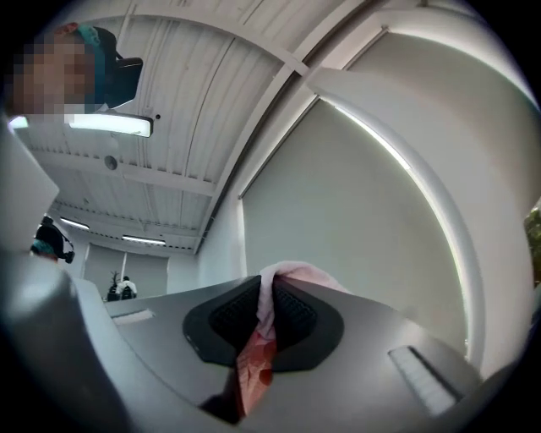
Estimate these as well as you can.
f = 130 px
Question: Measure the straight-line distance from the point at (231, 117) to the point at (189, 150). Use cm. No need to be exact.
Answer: Roughly 67 centimetres.

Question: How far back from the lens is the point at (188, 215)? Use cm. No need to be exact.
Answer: Its depth is about 252 centimetres.

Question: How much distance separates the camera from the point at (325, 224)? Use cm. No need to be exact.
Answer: 68 centimetres from the camera.

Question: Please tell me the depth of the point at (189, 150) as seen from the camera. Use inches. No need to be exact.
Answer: Approximately 53 inches.

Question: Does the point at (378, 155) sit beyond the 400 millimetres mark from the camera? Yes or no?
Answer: Yes

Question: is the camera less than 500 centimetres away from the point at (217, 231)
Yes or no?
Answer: Yes

